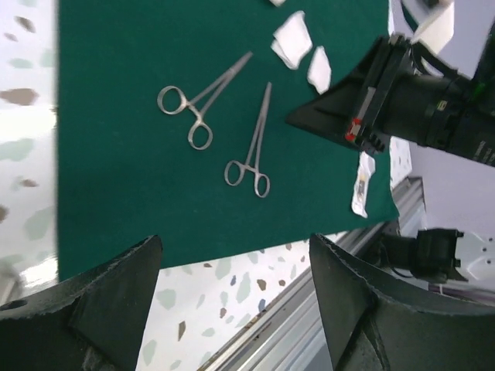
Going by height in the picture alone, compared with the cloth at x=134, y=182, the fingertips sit lower.
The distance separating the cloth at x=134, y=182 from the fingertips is 5.8 inches.
